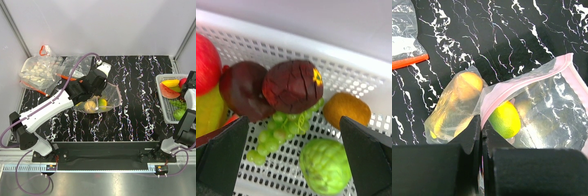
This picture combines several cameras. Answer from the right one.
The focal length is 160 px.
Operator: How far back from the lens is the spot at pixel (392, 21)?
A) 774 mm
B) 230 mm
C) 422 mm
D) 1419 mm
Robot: C) 422 mm
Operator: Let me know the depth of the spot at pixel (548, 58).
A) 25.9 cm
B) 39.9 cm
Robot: B) 39.9 cm
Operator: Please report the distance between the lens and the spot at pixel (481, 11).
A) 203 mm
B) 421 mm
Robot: B) 421 mm
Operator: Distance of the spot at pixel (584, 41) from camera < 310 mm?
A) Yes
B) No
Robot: B) No
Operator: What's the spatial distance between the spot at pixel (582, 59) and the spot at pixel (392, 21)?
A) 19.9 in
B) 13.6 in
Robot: A) 19.9 in
